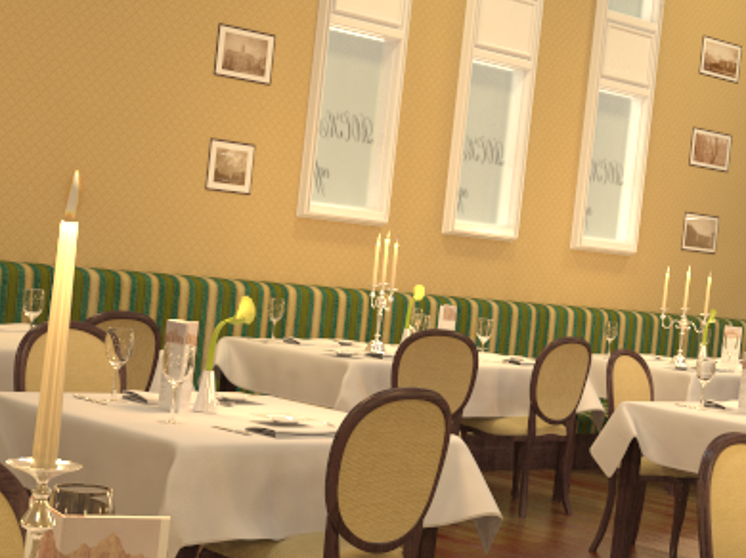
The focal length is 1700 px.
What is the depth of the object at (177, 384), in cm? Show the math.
Edge pixels: (179, 344), (174, 424)
Real span ≈ 23.1 cm
Apparent span = √((179 - 174)² + (424 - 344)²) = 80 px
Depth = focal length · real span / apparent span = 1700 · 23.1 / 80 = 490.9 cm
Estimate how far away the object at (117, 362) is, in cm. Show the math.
Edge pixels: (114, 329), (114, 402)
Real span ≈ 22.8 cm
Apparent span = 402 - 329 = 73 px
Depth = focal length · real span / apparent span = 1700 · 22.8 / 73 = 531.0 cm
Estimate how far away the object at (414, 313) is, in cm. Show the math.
Edge pixels: (419, 283), (408, 340)
Real span ≈ 31.4 cm
Apparent span = √((419 - 408)² + (340 - 283)²) = 58 px
Depth = focal length · real span / apparent span = 1700 · 31.4 / 58 = 920.3 cm
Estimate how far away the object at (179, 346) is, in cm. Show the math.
Edge pixels: (181, 319), (171, 414)
Real span ≈ 29.5 cm
Apparent span = √((181 - 171)² + (414 - 319)²) = 96 px
Depth = focal length · real span / apparent span = 1700 · 29.5 / 96 = 522.4 cm
